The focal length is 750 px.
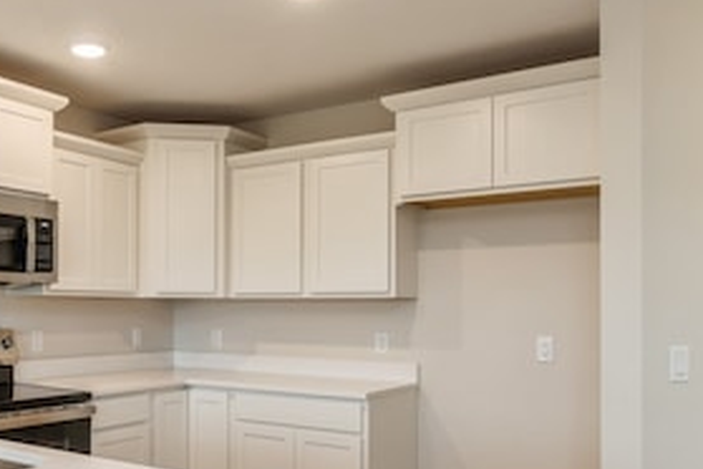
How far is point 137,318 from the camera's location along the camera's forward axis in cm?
442

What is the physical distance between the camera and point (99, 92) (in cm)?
390

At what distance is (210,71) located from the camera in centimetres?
367

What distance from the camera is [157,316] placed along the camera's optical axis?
4583 mm

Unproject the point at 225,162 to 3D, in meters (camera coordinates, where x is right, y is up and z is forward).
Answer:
(-0.73, 0.40, 4.20)

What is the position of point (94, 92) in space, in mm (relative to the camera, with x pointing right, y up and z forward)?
(-1383, 762, 3903)

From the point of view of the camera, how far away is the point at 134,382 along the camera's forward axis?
3714 millimetres

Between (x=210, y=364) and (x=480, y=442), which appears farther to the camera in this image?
(x=210, y=364)

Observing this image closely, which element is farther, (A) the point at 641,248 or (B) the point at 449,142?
(B) the point at 449,142

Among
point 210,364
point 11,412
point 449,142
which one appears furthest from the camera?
point 210,364

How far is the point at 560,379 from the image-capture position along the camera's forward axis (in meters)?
3.72

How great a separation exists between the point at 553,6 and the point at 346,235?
1393 millimetres

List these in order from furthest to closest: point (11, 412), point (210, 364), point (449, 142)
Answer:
point (210, 364) > point (449, 142) > point (11, 412)

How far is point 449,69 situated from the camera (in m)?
3.81

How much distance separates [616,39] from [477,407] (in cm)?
182

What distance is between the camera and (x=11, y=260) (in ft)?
10.2

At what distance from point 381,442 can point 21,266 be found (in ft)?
6.12

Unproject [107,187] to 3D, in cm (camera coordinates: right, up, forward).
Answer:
(-132, 25, 389)

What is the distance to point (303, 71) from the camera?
3.76 m

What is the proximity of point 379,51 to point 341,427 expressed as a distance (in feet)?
5.62

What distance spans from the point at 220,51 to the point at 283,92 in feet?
2.38

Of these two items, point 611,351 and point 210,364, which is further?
point 210,364

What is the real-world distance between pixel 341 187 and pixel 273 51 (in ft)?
2.71
